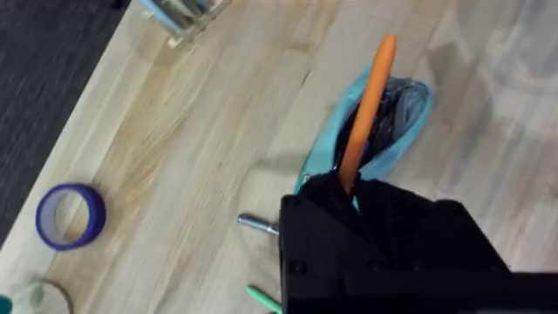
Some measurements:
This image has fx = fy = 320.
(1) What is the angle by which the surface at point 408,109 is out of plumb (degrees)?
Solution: 26
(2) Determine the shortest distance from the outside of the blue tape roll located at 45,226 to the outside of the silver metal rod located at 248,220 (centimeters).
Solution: 20.3
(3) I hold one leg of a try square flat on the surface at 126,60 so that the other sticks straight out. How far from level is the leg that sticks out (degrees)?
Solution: 90
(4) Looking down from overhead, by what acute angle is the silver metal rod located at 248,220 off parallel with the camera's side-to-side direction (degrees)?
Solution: 17
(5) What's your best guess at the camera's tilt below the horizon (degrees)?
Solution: 80
